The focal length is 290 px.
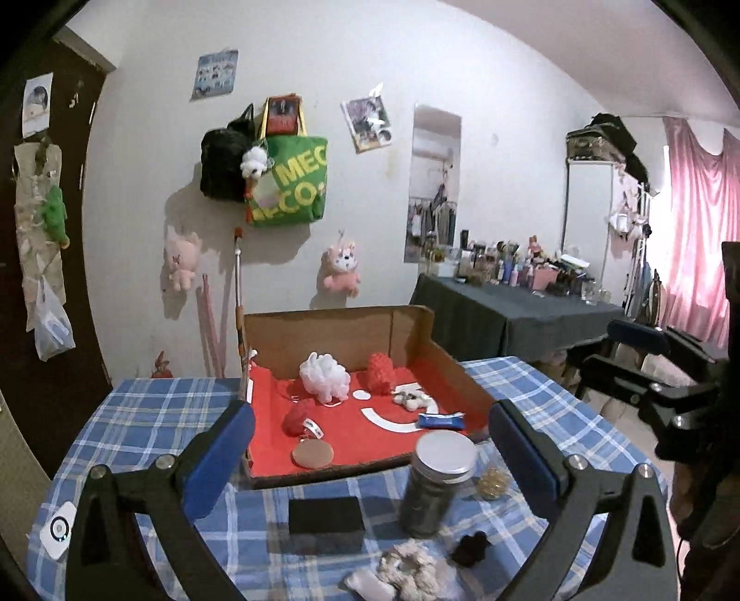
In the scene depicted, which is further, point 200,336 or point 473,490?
point 200,336

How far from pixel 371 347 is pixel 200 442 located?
50.1 centimetres

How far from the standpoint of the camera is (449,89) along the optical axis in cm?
115.5

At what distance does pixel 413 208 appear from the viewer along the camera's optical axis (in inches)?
53.70

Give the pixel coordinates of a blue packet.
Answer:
[438, 420]

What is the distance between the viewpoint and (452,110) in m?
1.209

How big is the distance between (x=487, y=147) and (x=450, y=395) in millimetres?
1545

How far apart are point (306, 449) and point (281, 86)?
1.445m

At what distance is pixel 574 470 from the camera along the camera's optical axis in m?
0.057

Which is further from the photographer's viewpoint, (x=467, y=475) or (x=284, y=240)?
(x=284, y=240)

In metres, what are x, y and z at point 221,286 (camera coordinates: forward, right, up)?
(1.212, -0.711, 0.165)

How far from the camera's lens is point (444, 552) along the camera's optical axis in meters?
0.224

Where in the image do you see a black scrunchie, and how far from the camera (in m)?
(472, 548), 0.208 m

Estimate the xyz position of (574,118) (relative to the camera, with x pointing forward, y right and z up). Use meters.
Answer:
(1.417, 1.678, 1.671)

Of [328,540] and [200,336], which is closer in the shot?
[328,540]

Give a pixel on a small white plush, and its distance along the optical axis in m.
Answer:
(411, 400), 0.477 m

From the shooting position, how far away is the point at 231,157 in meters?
0.842

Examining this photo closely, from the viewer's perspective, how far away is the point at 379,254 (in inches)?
55.23

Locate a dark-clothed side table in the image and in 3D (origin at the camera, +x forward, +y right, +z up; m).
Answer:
(509, 315), at (0.923, 0.492, 0.022)

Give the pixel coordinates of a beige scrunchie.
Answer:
(410, 571)

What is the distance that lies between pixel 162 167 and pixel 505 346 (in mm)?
1655

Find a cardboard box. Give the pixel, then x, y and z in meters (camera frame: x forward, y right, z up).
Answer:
(443, 365), at (0.520, 0.138, -0.084)

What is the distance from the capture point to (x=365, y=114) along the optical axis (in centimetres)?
111.2
